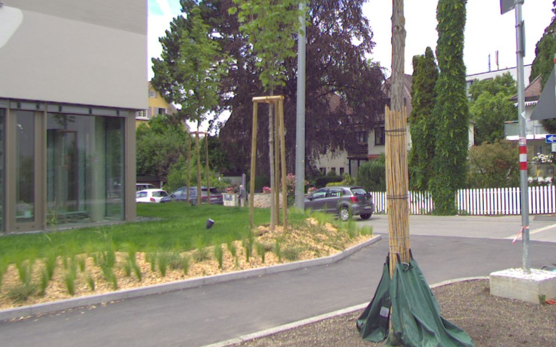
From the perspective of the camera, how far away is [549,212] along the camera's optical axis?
59.6 ft

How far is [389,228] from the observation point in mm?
16092

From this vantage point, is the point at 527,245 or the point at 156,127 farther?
the point at 156,127

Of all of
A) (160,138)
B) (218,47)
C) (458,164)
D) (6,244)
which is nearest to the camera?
(6,244)

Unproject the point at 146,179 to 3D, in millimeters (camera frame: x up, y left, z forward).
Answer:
(-546, 13195, 51454)

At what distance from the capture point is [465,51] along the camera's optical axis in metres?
20.1

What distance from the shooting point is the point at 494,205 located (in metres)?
19.2

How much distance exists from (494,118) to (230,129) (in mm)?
33978

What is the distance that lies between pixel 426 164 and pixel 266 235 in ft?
46.6

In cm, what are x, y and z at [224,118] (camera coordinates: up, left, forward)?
(426, 420, 4001)

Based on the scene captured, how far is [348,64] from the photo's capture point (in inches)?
1336

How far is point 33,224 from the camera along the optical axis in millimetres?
10959

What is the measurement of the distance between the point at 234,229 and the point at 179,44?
9.23m

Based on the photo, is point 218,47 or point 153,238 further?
point 218,47

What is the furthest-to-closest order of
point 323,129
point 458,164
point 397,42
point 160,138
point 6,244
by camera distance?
1. point 160,138
2. point 323,129
3. point 458,164
4. point 6,244
5. point 397,42

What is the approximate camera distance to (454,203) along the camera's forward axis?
20161mm

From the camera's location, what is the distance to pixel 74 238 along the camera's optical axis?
8464 mm

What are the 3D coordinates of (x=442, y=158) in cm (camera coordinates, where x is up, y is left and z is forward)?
(63, -690, 2025)

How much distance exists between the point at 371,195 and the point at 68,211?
12192 mm

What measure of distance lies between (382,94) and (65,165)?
2776 cm

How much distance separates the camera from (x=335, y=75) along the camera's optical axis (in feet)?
125

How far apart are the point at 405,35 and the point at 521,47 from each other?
2459 mm

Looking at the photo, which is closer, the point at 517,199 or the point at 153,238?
the point at 153,238
